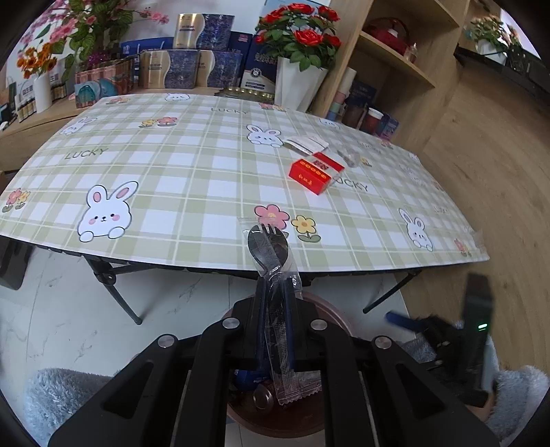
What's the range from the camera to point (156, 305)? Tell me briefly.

Somewhere near 0.569 meters.

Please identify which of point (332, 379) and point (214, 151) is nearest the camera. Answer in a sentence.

Point (332, 379) is closer to the camera.

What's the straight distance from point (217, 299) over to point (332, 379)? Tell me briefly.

Around 0.660 meters.

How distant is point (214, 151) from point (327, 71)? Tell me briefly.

~0.569 meters

